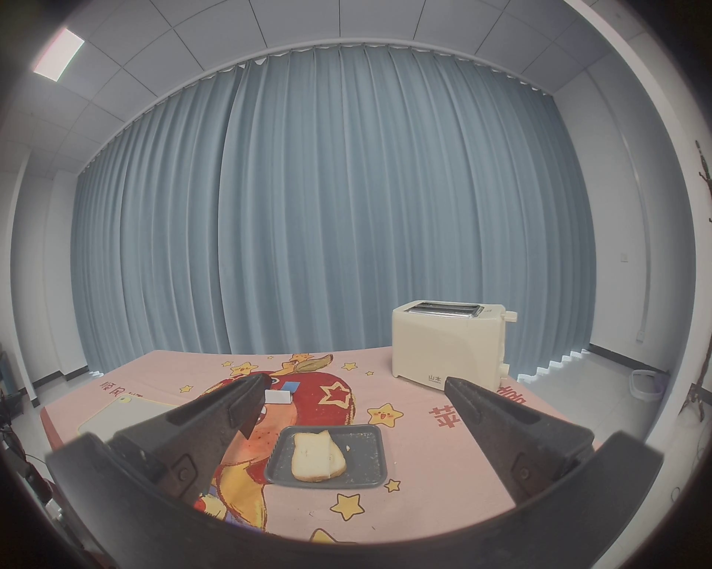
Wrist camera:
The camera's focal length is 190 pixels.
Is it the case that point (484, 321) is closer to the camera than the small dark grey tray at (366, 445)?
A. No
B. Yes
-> A.
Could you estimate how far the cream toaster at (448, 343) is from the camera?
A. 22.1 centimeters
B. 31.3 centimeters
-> B.
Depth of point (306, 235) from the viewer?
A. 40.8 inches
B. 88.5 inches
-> A.
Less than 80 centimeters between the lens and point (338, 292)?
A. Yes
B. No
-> B.
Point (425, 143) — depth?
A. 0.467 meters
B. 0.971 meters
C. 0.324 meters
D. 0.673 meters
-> B.
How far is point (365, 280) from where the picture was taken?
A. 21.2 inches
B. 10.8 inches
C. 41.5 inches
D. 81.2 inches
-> C.
